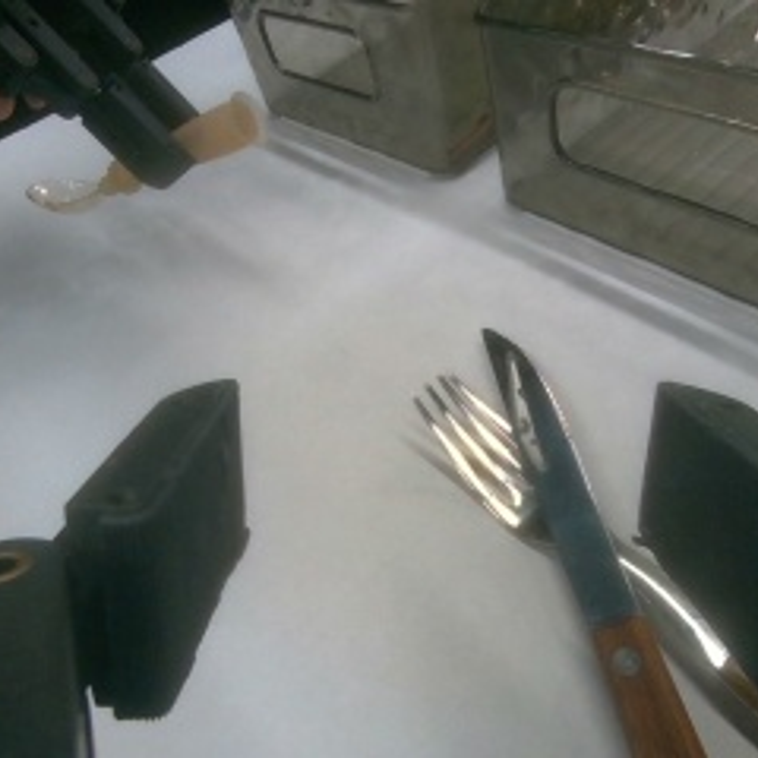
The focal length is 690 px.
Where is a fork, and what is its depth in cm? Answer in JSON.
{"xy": [472, 431], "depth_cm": 21.4}
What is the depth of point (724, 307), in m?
0.222
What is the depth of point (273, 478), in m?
0.220
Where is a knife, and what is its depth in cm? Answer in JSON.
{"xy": [649, 705], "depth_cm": 14.3}
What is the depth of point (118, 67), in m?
0.272
